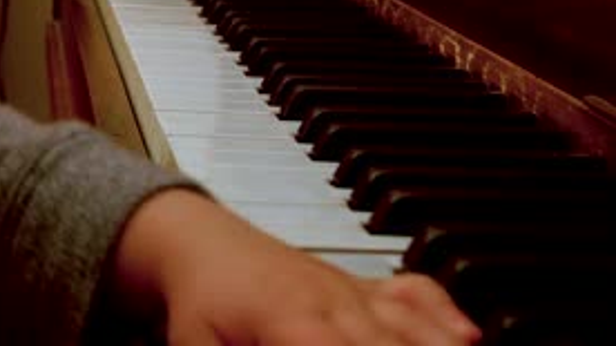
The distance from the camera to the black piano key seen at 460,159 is 69.8 centimetres.
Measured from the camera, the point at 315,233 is 65.5 centimetres away.
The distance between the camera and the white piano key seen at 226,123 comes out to 76.7 centimetres.
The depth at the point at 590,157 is 70.2 centimetres.
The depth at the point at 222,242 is 55.5 centimetres.
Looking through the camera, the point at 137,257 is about 56.8 centimetres away.
